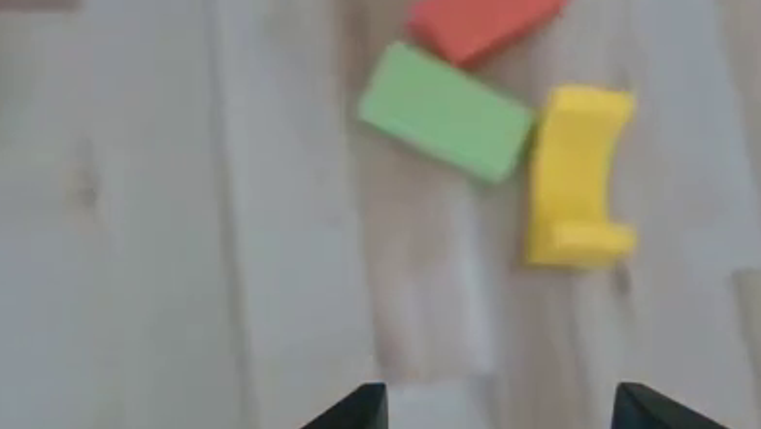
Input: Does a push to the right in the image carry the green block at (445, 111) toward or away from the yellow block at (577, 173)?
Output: Toward
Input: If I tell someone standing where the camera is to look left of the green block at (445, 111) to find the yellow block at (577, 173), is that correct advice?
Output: No
